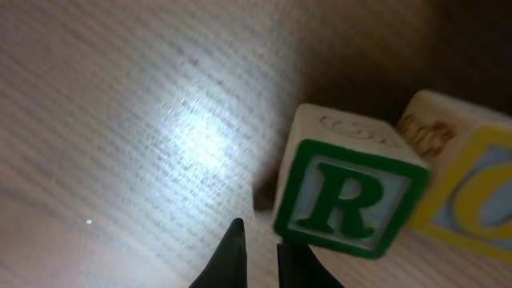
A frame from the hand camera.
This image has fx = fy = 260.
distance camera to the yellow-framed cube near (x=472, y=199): 2.2 inches
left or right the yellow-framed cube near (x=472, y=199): right
